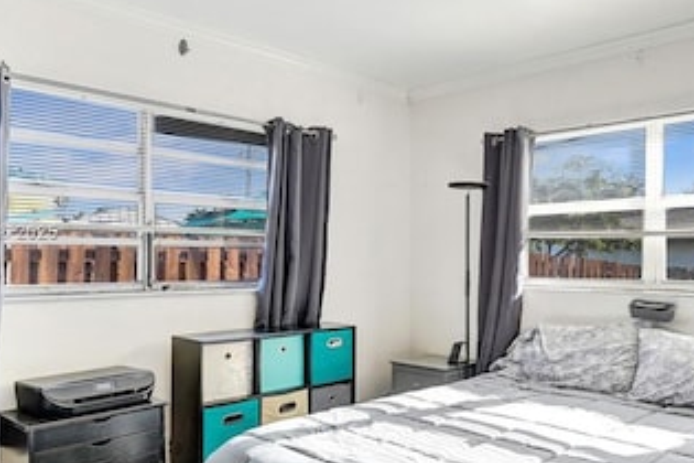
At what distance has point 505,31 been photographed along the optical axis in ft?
11.7

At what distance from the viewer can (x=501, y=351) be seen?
3.94 m

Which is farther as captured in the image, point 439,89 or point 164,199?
point 439,89

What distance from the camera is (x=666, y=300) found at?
3.26m

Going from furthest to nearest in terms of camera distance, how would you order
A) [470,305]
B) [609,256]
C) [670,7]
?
[470,305] → [609,256] → [670,7]

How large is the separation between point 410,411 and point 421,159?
237 cm

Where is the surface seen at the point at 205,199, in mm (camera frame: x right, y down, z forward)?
(-751, -181, 3925)

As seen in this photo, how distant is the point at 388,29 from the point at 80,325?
2171 millimetres

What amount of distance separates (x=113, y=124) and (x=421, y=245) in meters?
2.18

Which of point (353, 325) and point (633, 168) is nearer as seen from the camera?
point (633, 168)

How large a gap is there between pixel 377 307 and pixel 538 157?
1563mm

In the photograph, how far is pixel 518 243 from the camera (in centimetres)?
395

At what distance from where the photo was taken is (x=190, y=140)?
152 inches

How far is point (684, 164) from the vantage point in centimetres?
330

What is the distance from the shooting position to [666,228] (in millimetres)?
3348

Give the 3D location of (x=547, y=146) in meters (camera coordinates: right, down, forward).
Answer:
(1.29, -0.55, 4.02)

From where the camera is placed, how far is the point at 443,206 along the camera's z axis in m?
4.64

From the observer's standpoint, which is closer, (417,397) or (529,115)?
(417,397)

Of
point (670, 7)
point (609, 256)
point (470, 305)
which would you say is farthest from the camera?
point (470, 305)

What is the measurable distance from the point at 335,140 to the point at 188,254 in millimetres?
1235

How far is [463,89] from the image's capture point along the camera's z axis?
14.8 ft

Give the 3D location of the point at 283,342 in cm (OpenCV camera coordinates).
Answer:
(-32, 62, 379)

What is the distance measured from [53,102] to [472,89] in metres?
2.47
